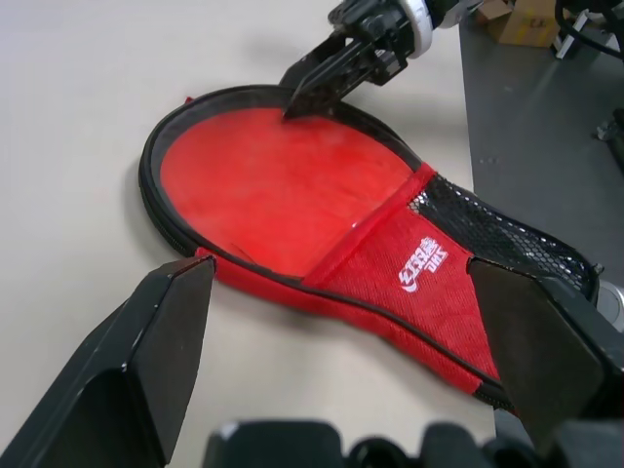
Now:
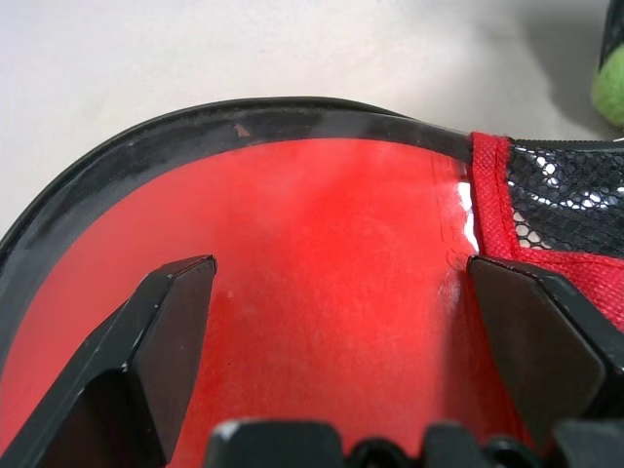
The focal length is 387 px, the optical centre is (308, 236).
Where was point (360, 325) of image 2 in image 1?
[218, 230]
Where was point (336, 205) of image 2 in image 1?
[226, 178]
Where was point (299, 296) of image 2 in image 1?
[193, 213]
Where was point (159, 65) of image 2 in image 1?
[152, 86]
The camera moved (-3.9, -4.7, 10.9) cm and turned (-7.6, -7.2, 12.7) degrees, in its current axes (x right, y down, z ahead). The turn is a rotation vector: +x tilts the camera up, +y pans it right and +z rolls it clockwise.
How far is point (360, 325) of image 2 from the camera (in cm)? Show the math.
Match in image 1: (218, 230)
Lens distortion: small
Corrected for the turn = (218, 230) rotated by (7.6, 7.2, -12.7) degrees = (262, 194)
Disparity in y = 194 − 325 = -131 px
Pixels from centre = 194 − 236 = -42 px
Depth = (focal length × move down − pixels from centre × move ahead) / disparity = (387 × (-4.7) − (-42) × 10.9) / (-131) = (-1818.9 − (-457.8)) / (-131) = -1361.1 / (-131) = 10.4 cm
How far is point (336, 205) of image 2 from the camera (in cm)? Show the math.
Match in image 1: (226, 178)
Lens distortion: small
Corrected for the turn = (226, 178) rotated by (7.6, 7.2, -12.7) degrees = (258, 141)
Disparity in x = 258 − 336 = -78 px
Pixels from centre = 258 − 308 = -50 px
Depth = (focal length × move right − pixels from centre × move ahead) / disparity = (387 × (-3.9) − (-50) × 10.9) / (-78) = (-1509.3 − (-545)) / (-78) = -964.3 / (-78) = 12.4 cm
